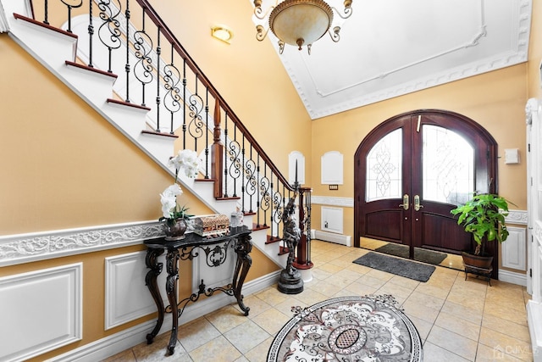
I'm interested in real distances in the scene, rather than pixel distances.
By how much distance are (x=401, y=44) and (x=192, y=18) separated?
333 centimetres

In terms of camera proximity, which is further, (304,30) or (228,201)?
(228,201)

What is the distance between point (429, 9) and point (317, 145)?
116 inches

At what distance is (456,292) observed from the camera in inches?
108

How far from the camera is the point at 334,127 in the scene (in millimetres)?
5047

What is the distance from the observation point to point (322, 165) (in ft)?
17.1

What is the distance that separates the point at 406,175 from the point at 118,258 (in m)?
4.29

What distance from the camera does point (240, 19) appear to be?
13.1ft

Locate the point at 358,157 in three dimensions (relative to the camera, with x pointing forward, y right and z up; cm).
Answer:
(460, 181, 49)

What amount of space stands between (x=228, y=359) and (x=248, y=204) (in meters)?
2.49

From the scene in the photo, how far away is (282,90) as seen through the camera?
4793 millimetres

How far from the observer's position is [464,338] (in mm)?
1925

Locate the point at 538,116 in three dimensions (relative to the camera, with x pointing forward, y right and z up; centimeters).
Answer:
(204, 244, 59)

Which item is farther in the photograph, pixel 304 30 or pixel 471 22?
pixel 471 22

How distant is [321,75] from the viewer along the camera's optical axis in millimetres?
4652

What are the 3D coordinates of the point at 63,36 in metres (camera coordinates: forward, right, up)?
(1.49, -1.39, 0.96)

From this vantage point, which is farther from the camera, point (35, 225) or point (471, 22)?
point (471, 22)

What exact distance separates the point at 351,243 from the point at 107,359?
13.7 ft

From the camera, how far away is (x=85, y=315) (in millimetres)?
1622

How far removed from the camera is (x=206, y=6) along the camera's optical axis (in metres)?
3.56

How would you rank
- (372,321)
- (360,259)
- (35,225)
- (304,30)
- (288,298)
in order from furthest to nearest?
(360,259)
(288,298)
(372,321)
(304,30)
(35,225)

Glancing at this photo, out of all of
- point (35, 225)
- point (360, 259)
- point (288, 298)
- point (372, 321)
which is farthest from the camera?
point (360, 259)

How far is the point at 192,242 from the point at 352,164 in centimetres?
381
